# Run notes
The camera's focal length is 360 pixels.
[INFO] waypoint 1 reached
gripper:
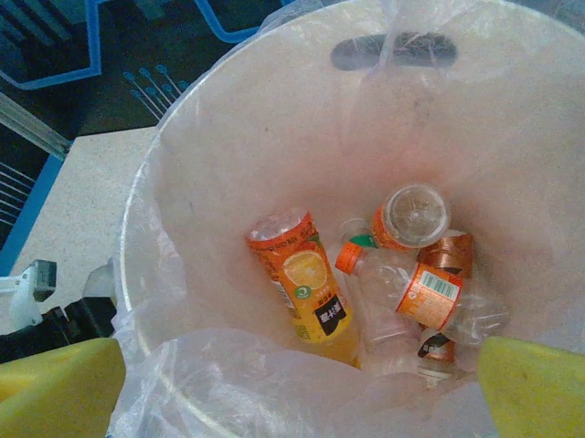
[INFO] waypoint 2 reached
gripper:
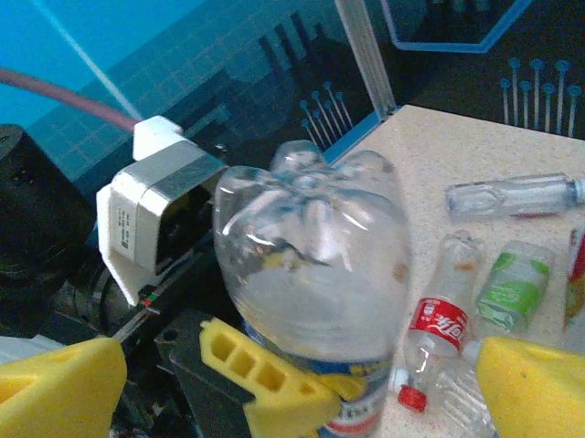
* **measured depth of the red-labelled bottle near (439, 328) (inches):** 16.3
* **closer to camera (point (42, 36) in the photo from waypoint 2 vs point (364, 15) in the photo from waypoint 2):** point (42, 36) in the photo from waypoint 2
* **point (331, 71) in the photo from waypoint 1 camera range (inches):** 10.5
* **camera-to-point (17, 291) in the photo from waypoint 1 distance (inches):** 16.3
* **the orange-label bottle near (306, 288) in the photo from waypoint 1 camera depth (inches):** 12.8
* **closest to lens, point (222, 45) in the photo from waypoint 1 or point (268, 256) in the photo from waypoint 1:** point (268, 256) in the photo from waypoint 1
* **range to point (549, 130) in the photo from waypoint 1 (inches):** 7.9
